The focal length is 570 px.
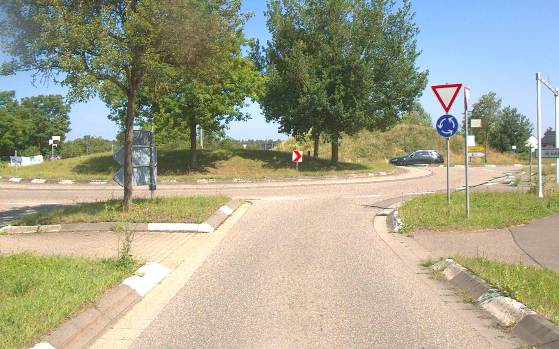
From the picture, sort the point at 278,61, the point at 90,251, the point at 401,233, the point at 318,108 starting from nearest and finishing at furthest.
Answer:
the point at 90,251 < the point at 401,233 < the point at 318,108 < the point at 278,61

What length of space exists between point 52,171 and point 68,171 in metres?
0.95

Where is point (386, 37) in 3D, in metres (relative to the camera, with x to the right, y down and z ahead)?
(5.81, -7.05, 30.26)

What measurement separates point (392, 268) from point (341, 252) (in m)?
1.32

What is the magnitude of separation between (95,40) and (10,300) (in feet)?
20.8

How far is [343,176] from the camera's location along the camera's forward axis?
27.5 m

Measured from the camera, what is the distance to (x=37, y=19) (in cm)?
1049

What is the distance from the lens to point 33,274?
6066 millimetres

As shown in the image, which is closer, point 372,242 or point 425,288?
point 425,288

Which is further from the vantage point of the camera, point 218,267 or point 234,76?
point 234,76

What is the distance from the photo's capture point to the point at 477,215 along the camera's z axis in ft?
42.9

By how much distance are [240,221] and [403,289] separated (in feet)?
22.5

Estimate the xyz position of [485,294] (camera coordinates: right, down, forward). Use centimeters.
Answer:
(227, 126, 620)

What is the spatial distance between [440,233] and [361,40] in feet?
63.7

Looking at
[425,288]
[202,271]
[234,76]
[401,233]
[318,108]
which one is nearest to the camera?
[425,288]

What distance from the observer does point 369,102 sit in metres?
28.6

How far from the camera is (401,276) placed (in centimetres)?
734

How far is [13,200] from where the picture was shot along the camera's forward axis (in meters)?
18.6

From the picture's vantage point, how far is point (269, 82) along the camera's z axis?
30998 mm

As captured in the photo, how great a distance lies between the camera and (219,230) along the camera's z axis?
454 inches

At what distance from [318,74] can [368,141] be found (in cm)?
3478

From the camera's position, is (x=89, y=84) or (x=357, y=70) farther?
(x=357, y=70)

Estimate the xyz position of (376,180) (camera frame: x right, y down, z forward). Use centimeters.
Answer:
(451, 27, 2624)
